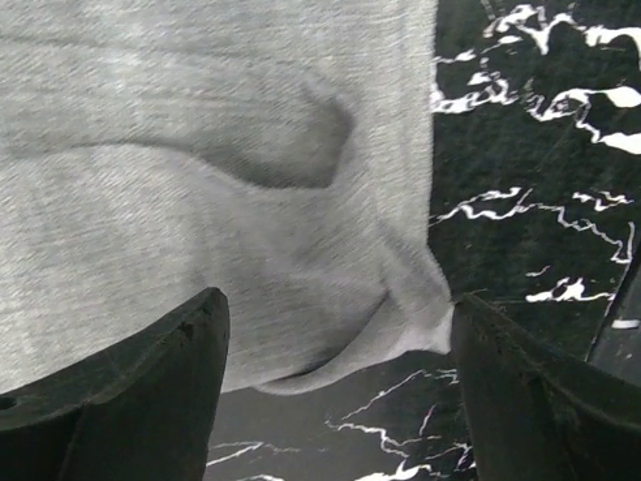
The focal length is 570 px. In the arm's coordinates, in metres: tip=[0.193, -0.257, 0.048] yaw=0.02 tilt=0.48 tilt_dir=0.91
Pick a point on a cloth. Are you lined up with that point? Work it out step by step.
Cloth: at (116, 91)
Spot straight below the gripper: (313, 253)
Error right in the image ≈ -0.047 m
Error up in the image ≈ 0.053 m
Image right, in the arm's axes = (cos(yaw), sin(yaw)) = (cos(0.02), sin(0.02)) = (1.000, 0.020)
Image up, in the arm's axes = (-sin(yaw), cos(yaw)) = (-0.020, 1.000)
Move = error right * image right + error up * image up = -0.047 * (1.000, 0.020) + 0.053 * (-0.020, 1.000) = (-0.048, 0.052) m
Target = tip + move = (0.193, -0.257) + (-0.048, 0.052) = (0.145, -0.205) m
Distance to move = sqrt((-0.048)^2 + 0.052^2) = 0.071 m
Lined up (within 0.02 m)? 0.071 >= 0.02, so no
